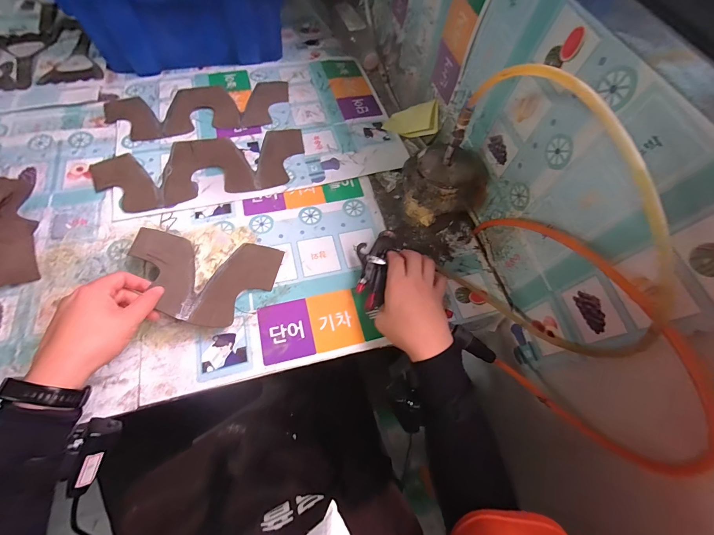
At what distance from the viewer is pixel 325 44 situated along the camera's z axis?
0.796 meters

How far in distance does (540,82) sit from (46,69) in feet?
3.125

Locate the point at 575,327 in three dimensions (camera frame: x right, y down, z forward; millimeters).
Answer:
(273, 75, 392)

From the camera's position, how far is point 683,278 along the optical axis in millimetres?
275

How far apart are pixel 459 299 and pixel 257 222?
1.148ft

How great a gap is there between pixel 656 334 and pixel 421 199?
11.82 inches

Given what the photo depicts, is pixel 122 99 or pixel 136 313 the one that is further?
pixel 122 99

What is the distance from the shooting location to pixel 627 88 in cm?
29.5

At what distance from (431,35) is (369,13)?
0.320 m

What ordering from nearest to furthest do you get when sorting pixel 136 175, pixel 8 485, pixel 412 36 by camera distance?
1. pixel 8 485
2. pixel 136 175
3. pixel 412 36

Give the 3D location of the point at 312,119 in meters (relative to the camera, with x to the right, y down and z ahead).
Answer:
(-0.091, -0.308, 0.651)

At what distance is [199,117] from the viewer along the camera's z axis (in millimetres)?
626

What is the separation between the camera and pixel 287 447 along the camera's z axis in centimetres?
56.0

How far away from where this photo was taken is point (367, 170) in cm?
58.7

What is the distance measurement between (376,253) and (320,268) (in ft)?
0.297

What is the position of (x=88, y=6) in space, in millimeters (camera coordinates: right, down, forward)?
(-484, -472, 567)

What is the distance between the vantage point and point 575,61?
1.099ft

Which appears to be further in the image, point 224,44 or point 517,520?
point 224,44

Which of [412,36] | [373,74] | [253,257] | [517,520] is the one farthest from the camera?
[373,74]

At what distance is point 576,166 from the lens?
1.163 feet

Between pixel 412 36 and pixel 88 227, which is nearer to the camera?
pixel 88 227

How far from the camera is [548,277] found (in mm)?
421

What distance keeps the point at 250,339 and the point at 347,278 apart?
0.166 meters
